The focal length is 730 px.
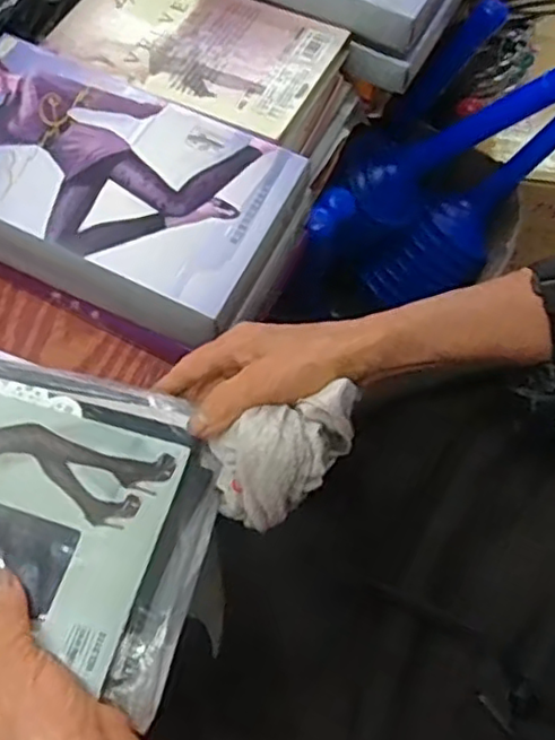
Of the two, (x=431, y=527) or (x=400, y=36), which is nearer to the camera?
(x=431, y=527)

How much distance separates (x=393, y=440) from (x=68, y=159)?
314 mm

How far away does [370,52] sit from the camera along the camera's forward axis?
2.086 feet

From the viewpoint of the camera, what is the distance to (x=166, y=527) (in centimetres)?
41.8

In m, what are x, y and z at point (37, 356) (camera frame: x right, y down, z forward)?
(-0.193, -0.011, 0.583)

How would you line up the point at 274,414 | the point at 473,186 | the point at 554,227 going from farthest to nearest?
the point at 554,227 → the point at 473,186 → the point at 274,414

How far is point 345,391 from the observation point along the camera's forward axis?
1.384ft

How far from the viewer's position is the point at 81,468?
42.4 centimetres

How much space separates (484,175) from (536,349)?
49.3 centimetres

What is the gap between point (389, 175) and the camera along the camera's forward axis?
0.79m

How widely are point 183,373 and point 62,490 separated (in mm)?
101

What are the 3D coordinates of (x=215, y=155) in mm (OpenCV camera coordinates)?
(-46, -160, 538)

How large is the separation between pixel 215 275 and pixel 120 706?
0.27m

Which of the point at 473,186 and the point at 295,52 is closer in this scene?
the point at 295,52

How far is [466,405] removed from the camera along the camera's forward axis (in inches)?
19.77

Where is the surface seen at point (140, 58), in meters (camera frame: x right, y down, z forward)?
(-0.116, -0.264, 0.605)

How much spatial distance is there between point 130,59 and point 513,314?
392mm

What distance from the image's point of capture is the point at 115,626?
0.38 m

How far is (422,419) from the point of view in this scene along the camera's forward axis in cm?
52.4

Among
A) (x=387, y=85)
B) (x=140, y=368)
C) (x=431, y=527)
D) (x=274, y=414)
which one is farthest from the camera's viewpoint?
(x=387, y=85)

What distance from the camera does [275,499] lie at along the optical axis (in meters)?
0.41

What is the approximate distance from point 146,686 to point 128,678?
11 millimetres

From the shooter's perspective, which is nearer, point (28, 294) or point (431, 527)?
point (431, 527)
